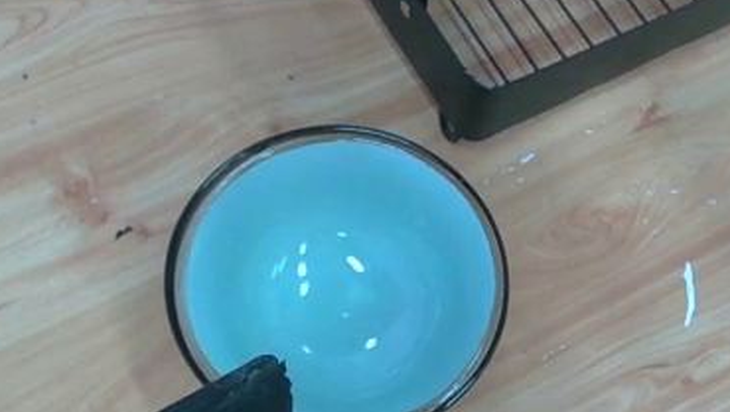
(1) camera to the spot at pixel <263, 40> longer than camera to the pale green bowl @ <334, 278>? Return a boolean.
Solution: true
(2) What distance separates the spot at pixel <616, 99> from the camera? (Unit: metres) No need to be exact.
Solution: ~0.45 m
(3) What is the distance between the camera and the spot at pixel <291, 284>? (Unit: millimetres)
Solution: ~359 mm
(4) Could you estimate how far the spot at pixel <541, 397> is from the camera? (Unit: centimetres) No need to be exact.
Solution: ~38 cm
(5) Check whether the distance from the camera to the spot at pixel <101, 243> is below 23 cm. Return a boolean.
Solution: false
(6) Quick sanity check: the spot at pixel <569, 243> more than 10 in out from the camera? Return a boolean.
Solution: true
